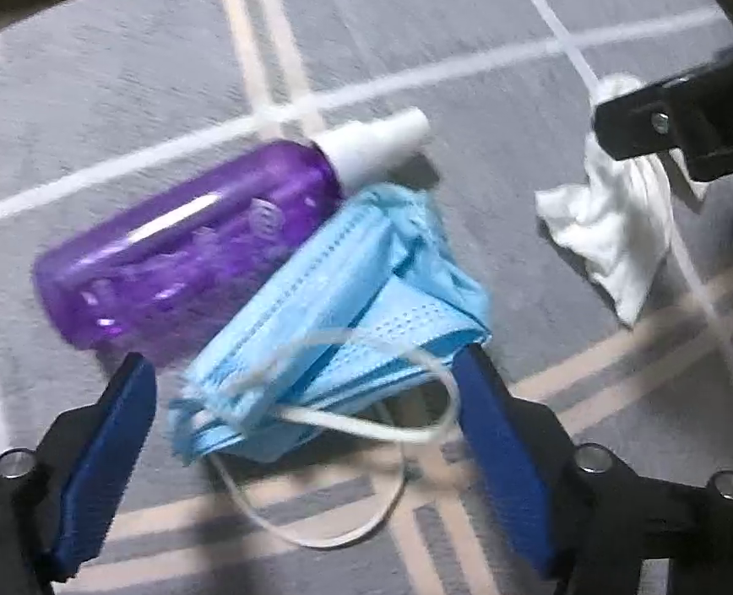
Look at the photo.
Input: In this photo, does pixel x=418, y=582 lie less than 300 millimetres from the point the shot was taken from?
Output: Yes
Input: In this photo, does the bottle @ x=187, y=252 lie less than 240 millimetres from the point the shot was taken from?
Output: Yes
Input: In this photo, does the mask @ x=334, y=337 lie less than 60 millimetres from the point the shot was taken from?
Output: No
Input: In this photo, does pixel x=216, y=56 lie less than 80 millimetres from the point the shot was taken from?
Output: No
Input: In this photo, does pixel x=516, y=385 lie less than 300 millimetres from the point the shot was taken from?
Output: Yes
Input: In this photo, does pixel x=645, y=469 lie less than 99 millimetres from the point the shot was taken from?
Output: No
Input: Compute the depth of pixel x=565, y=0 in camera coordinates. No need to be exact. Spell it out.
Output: One hundred ninety-seven millimetres
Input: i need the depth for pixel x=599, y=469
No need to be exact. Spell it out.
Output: Seventy-five millimetres
